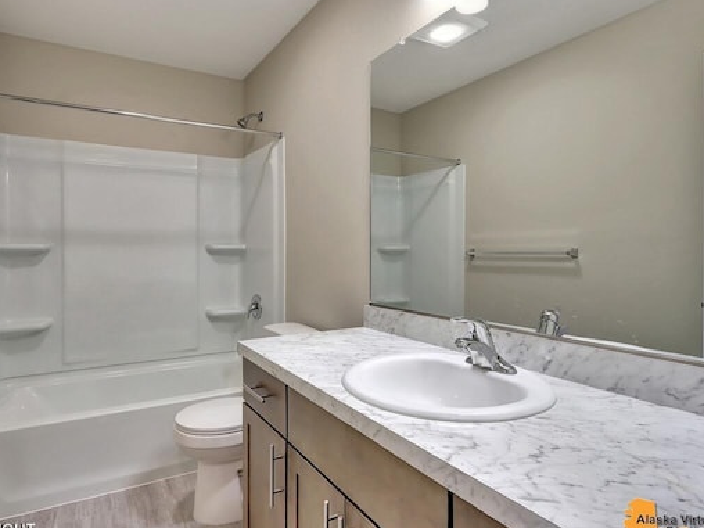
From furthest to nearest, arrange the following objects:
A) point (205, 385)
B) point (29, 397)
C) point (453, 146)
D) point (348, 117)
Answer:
1. point (205, 385)
2. point (29, 397)
3. point (348, 117)
4. point (453, 146)

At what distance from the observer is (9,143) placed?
246 cm

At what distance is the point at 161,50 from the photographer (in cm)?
270

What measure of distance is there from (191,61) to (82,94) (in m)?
0.75

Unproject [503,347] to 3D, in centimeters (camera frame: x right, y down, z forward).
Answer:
(45, 25, 129)

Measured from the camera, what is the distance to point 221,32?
8.17 feet

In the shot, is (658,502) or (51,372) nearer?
(658,502)

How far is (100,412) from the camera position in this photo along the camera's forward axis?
205 cm

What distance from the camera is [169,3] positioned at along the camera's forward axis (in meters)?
2.18

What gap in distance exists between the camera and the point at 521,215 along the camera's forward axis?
130cm

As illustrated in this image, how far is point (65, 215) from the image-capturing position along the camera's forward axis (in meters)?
2.64

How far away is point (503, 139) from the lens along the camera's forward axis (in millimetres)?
1345

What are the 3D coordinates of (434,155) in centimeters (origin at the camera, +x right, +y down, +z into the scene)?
(30, -40, 158)

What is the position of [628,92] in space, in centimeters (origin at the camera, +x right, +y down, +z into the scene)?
(65, -41, 104)

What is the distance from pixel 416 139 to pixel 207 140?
205cm

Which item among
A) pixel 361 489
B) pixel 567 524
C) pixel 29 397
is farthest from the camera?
pixel 29 397

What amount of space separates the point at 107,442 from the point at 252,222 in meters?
1.62

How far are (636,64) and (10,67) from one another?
3181mm

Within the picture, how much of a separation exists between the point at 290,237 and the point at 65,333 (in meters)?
1.59

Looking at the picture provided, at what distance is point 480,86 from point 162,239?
240cm

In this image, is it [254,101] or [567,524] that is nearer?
[567,524]

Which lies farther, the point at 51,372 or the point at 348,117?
the point at 51,372

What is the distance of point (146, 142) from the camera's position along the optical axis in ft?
9.56
